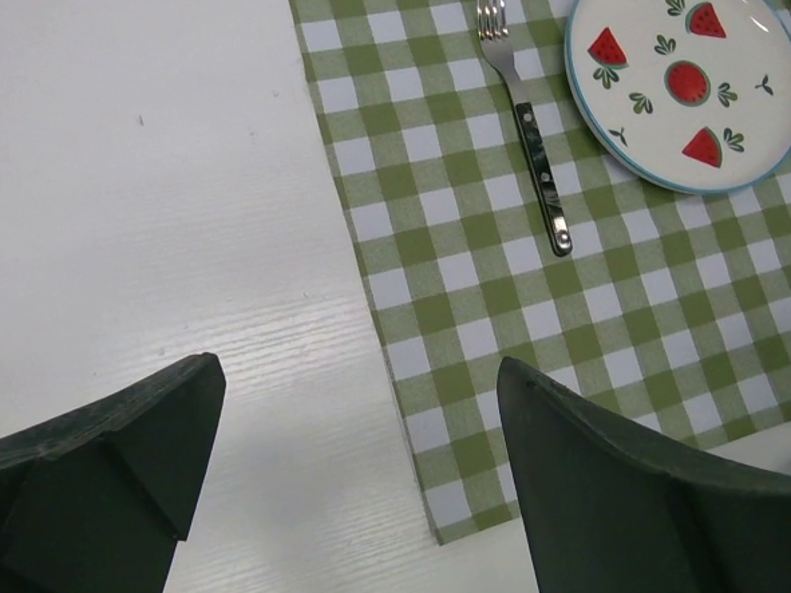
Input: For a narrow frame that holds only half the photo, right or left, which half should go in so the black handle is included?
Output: right
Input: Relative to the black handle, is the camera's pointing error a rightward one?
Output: no
